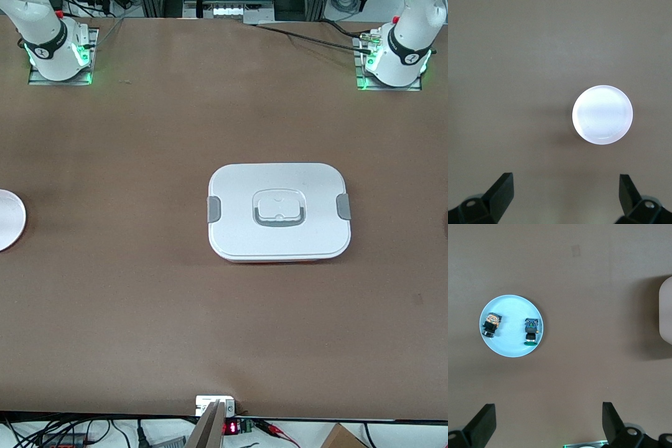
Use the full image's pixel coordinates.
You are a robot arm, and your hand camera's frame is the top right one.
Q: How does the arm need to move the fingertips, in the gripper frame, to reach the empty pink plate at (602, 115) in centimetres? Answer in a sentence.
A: The TCP reaches the empty pink plate at (602, 115) after a tool-frame translation of 8 cm to the right, 0 cm up and 40 cm forward.
